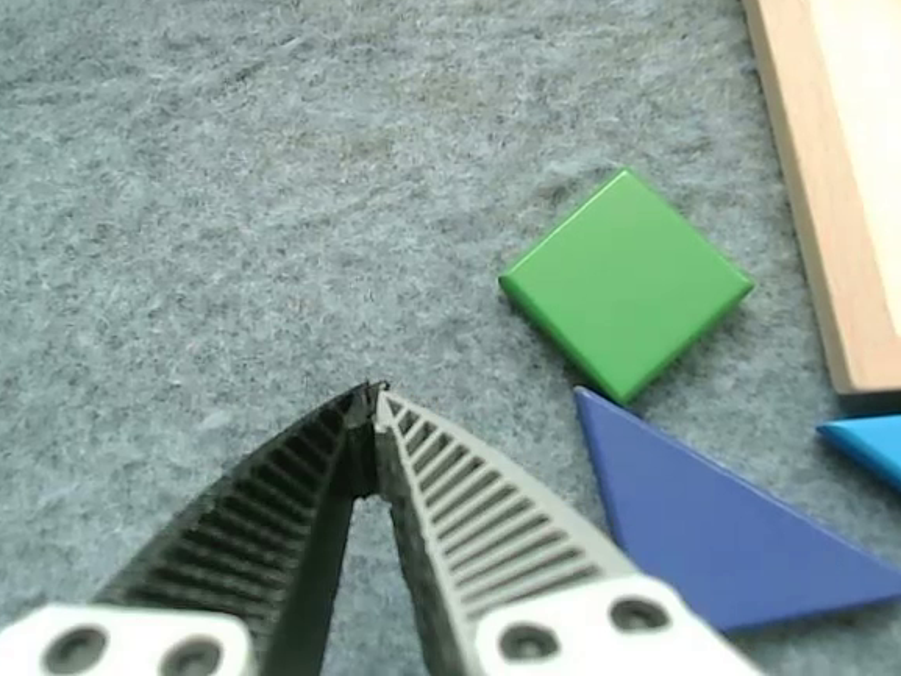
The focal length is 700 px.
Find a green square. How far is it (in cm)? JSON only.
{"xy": [628, 283], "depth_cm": 13.7}
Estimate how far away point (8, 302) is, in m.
0.172
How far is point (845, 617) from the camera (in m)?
0.125
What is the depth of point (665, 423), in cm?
13.9
